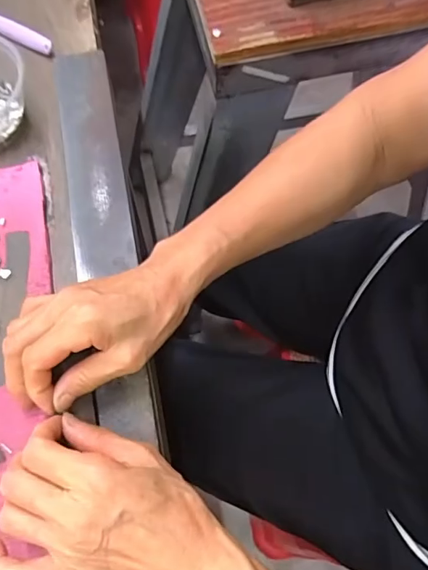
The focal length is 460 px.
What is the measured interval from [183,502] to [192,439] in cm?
20.6

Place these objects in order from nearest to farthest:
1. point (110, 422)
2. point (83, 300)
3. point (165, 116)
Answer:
1. point (83, 300)
2. point (110, 422)
3. point (165, 116)

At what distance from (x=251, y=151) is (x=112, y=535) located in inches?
21.26

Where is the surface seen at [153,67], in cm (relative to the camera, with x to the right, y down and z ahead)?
(-11.4, -39.7, 85.4)

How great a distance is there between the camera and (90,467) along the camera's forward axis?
0.24m

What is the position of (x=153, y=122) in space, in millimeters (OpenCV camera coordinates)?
(-131, -342, 977)

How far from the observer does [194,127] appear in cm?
108.8

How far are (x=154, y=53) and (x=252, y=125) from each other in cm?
33.2

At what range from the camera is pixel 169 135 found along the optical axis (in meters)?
1.03

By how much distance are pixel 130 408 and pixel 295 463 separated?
0.21 meters

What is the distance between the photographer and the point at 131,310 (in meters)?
0.28

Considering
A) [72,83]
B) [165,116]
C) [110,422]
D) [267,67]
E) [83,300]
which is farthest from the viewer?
[165,116]

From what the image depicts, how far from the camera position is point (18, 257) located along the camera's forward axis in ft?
1.17

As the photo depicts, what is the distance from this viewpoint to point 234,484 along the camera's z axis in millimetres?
456

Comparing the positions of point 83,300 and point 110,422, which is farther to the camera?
point 110,422

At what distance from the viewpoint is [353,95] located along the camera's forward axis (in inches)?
14.75

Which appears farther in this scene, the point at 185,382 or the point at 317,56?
the point at 317,56

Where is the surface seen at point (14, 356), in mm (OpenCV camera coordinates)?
(-127, 46, 281)

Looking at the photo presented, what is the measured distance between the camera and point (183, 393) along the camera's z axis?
1.528ft

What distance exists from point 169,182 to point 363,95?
35.37 inches

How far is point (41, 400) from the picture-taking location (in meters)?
0.29

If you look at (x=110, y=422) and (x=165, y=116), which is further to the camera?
(x=165, y=116)

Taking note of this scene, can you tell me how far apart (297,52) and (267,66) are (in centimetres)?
3.4
